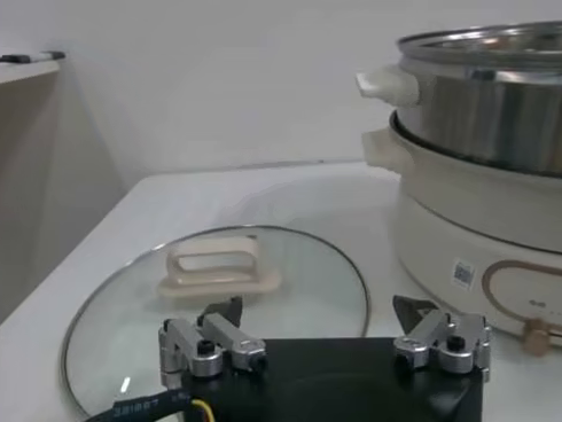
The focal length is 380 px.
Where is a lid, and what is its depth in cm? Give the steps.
Pixel: (307, 302)
Edge pixels: (62, 348), (352, 263)
Size in pixels = sqrt((352 - 62)**2 + (348 - 263)**2) = 302 px
Physical size ~ 29.7 cm
Depth = focal length * physical size / size in pixels = 380 * 29.7 / 302 = 37.4 cm
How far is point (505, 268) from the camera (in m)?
0.281
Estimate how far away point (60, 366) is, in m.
0.330
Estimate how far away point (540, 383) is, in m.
0.274
